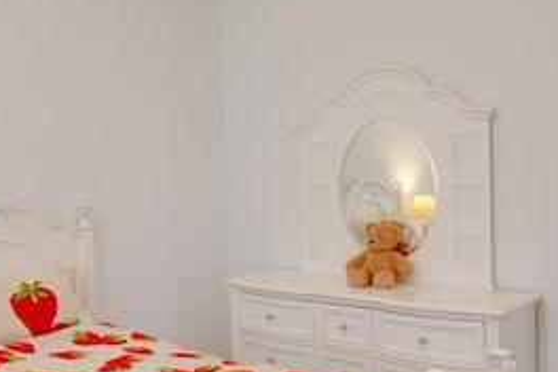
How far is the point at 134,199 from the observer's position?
12.1 ft

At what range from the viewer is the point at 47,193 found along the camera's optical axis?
3.30 m

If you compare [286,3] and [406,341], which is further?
[286,3]

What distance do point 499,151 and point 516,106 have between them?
203mm

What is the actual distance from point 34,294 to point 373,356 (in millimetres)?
1483

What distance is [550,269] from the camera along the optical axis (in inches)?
124

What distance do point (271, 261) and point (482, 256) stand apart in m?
1.22

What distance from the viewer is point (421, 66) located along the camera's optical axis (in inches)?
136

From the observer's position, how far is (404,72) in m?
3.46

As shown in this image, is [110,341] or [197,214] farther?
[197,214]

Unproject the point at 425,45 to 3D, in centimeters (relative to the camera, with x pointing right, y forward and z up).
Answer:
(68, 345, 66)

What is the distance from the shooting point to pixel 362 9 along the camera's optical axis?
3.66 m

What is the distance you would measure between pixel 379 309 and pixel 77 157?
1607mm

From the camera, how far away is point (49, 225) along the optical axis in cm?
324

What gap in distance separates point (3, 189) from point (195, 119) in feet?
4.22

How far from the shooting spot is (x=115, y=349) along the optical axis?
2770mm

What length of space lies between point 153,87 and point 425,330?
6.25 feet

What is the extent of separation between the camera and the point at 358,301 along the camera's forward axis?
316cm

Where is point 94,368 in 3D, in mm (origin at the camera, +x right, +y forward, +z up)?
(-671, 2496, -659)

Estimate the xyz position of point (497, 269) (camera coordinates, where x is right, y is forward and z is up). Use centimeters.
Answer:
(96, 327, -37)

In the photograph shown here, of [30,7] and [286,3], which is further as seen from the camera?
[286,3]
